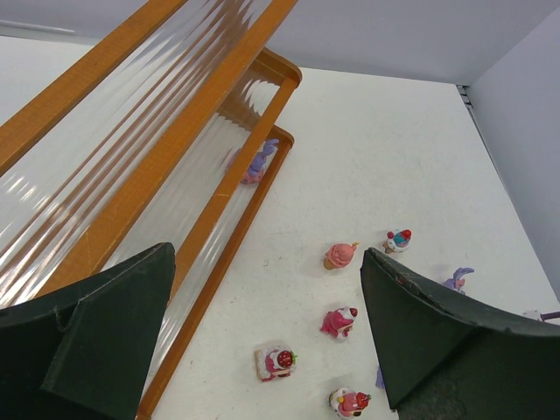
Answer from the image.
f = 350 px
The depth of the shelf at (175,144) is 261 mm.
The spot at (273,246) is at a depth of 570 mm.
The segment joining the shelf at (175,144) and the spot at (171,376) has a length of 322 mm.
